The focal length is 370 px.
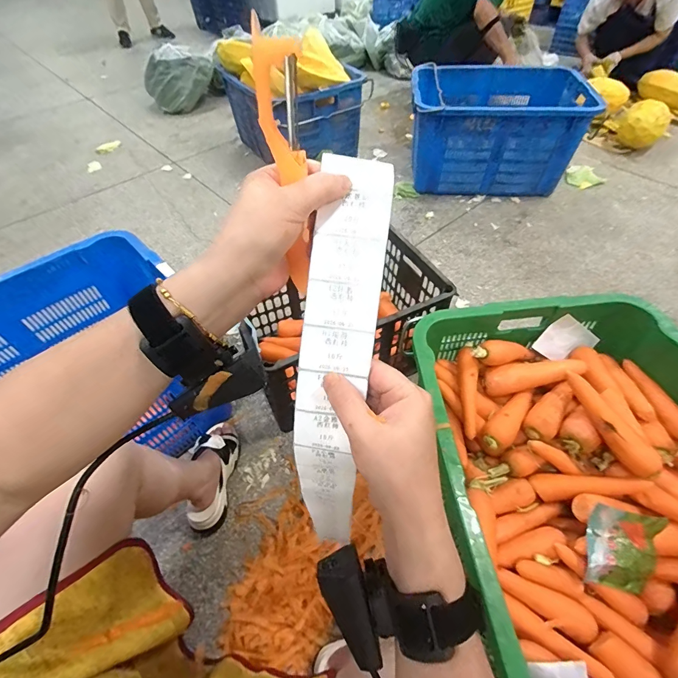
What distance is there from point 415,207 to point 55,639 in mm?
1638

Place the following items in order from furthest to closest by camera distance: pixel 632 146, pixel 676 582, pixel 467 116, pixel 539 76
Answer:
1. pixel 632 146
2. pixel 539 76
3. pixel 467 116
4. pixel 676 582

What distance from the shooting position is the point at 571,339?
780 millimetres

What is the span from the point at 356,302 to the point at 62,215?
1.96 metres

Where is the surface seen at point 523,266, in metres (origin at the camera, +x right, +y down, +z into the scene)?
(0.671, -0.265, 1.347)

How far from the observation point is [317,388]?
26.8cm

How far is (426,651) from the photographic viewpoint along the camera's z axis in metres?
0.21

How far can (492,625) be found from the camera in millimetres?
420

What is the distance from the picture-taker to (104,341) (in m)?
0.23

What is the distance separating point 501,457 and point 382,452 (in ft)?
1.84

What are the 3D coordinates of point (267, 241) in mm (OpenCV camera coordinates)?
(-45, -61, 230)

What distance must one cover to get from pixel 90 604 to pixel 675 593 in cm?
78.9

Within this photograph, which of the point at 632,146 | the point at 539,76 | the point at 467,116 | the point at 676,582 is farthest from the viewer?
the point at 632,146

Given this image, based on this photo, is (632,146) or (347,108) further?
(632,146)

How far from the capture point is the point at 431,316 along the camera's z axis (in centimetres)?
70.2

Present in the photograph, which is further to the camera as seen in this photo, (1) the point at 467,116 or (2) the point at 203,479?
(1) the point at 467,116

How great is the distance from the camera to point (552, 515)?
0.65 meters

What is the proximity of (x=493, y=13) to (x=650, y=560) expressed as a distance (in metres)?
2.10

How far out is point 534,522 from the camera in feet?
2.08

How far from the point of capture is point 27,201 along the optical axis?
1.75m

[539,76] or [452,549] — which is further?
[539,76]

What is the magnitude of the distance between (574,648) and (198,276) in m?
0.69

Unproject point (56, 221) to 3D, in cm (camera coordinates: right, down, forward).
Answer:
(-125.1, -51.8, 163.5)
